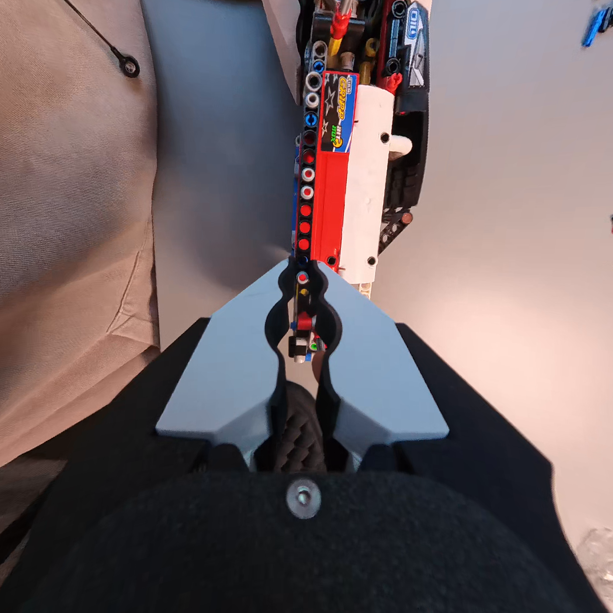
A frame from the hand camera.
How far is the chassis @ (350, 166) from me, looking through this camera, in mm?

It's 142 millimeters away.

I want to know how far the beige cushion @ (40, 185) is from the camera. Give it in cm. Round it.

16 centimeters, roughly.

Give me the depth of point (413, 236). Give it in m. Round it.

That's 0.27 meters.

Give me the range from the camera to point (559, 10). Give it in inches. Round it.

Looks like 9 inches.

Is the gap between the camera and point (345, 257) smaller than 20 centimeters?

Yes

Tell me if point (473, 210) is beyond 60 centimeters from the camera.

No

